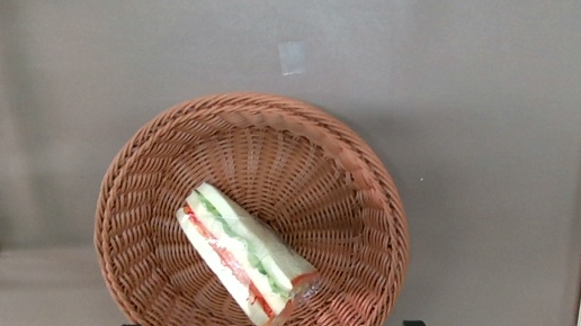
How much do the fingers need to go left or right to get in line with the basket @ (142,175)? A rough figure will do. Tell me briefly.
It's 0.14 m left.
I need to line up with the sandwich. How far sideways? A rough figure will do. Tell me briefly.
Probably 0.04 m left.
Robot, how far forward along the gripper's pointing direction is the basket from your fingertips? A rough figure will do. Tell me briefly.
Close to 0.26 m.
